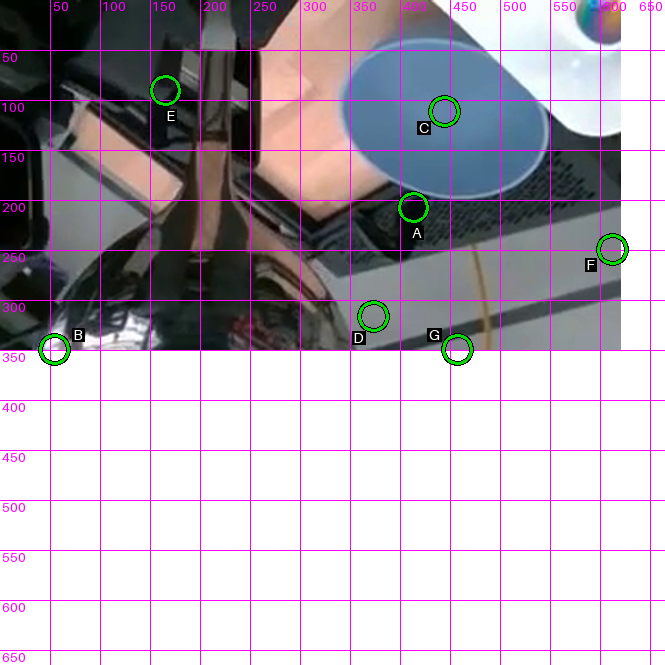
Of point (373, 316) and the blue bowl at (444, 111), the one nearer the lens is the blue bowl at (444, 111).
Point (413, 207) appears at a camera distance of twenty-seven inches.
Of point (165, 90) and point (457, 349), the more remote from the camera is point (457, 349).
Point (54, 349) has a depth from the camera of four inches.
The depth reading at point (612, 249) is sixty-nine inches.
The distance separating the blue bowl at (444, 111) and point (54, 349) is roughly seventeen inches.
